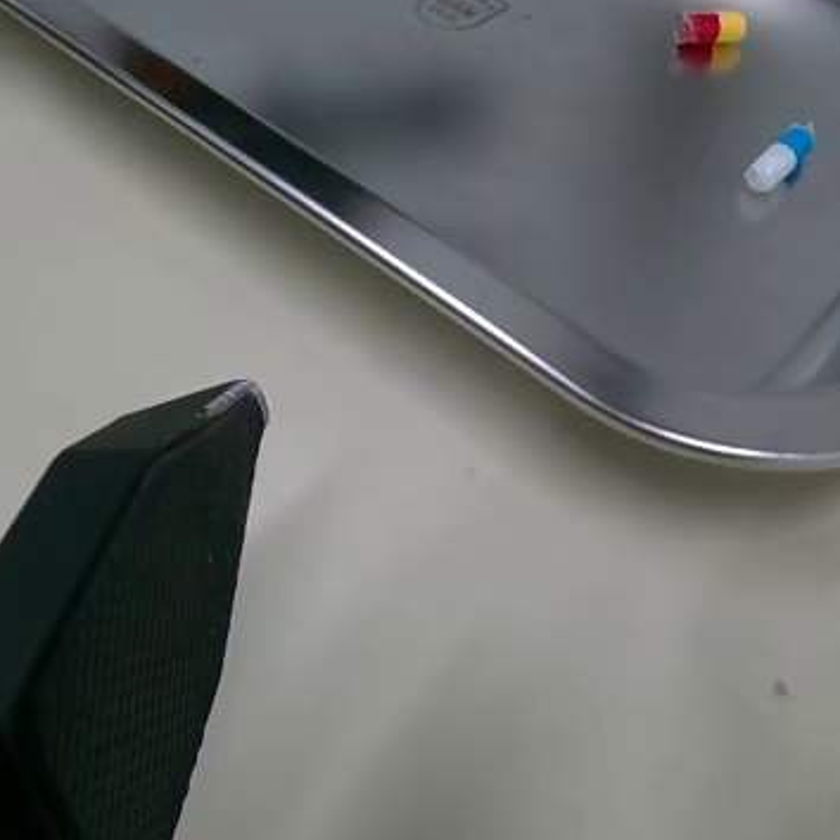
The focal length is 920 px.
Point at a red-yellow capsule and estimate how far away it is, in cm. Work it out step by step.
Pixel: (727, 27)
Edge pixels: (677, 27), (746, 27)
Apparent size = 746 - 677 = 69 px
Actual size: about 1.9 cm
Distance = focal length * actual size / apparent size = 920 * 1.9 / 69 = 25.3 cm
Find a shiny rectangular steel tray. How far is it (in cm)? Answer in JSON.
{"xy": [409, 27], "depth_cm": 24.4}
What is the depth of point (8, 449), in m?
0.154
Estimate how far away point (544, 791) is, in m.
0.127
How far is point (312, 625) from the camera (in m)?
0.140
